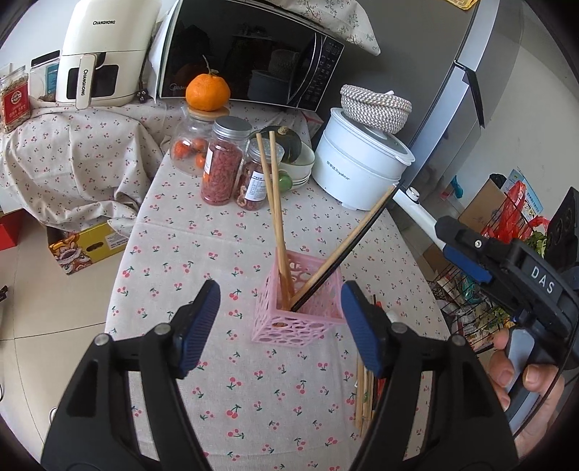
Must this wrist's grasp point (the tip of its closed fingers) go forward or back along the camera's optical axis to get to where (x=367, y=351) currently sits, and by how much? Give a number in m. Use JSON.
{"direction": "back", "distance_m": 0.054}

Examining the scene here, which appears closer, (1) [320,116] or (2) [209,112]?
(2) [209,112]

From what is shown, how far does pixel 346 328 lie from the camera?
29.6 centimetres

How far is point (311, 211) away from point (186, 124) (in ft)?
1.005

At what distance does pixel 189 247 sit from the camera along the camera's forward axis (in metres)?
0.304

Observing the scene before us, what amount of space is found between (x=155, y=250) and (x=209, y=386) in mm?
193

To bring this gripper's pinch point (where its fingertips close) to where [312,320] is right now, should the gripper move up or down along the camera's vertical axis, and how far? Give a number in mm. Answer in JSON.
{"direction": "down", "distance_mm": 47}

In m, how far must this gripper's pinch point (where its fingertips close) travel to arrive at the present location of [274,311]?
0.060

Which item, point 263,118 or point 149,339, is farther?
point 263,118

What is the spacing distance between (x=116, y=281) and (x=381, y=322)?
0.299 metres

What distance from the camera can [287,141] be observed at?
425mm

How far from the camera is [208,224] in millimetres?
345

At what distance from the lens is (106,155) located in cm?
36.7

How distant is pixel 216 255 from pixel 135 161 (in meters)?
0.319

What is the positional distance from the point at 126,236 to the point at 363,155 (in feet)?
2.040

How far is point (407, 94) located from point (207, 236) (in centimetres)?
67.8

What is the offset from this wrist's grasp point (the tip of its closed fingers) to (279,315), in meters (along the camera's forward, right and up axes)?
(0.048, 0.000, -0.039)

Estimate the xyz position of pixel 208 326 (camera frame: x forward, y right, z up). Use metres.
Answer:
(0.093, -0.033, -0.046)

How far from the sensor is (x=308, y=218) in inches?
17.34

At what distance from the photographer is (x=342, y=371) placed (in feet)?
0.802

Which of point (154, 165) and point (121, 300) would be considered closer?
point (121, 300)

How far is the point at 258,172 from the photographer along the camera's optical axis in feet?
1.124

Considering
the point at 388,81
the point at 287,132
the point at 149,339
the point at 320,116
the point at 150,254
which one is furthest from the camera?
the point at 320,116

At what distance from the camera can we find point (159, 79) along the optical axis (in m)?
0.339

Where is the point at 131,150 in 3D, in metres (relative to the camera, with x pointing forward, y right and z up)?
(0.396, -0.330, 0.172)

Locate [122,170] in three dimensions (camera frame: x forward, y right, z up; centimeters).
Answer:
(42.8, -37.8, 13.7)

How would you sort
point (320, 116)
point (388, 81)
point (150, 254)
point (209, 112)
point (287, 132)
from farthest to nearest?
point (320, 116) > point (388, 81) > point (287, 132) > point (209, 112) > point (150, 254)
